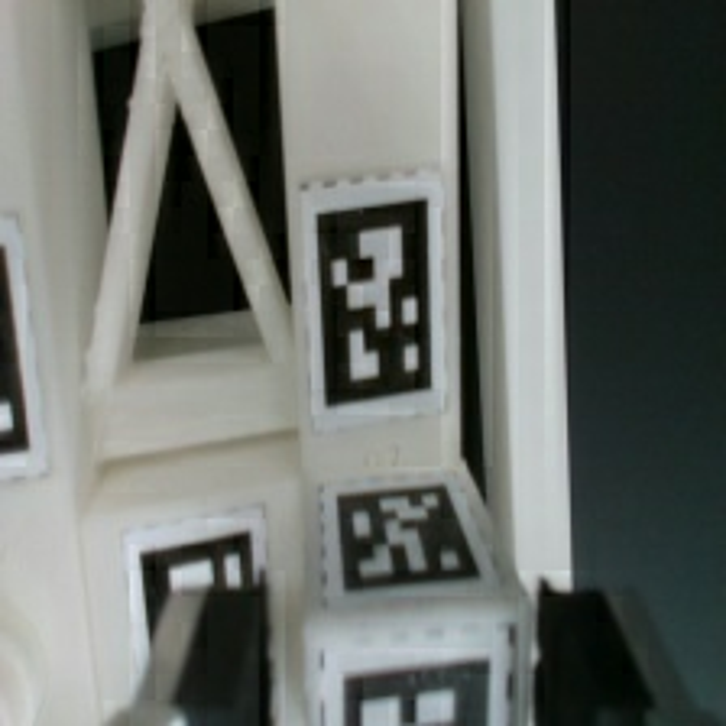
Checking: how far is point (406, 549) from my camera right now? About 7.8 cm from the camera.
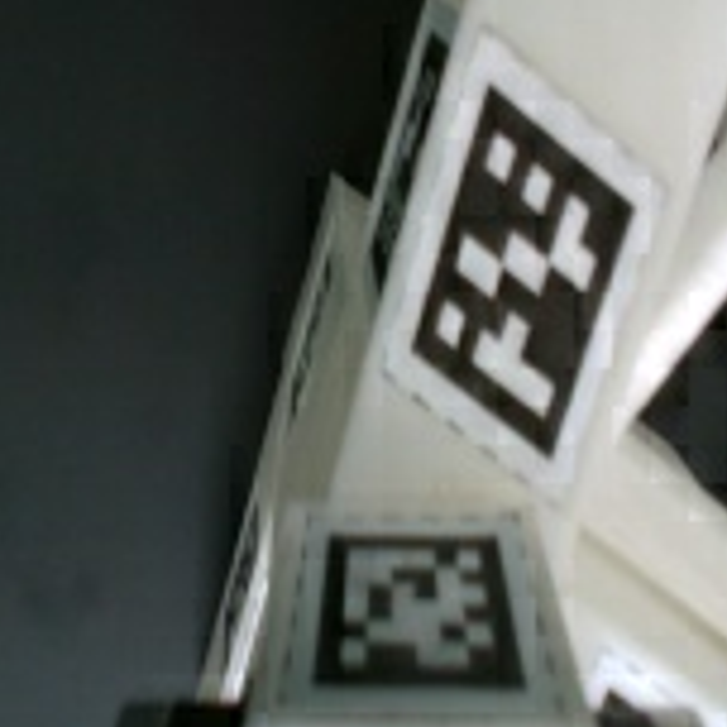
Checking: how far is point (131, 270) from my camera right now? About 19.0 cm from the camera.
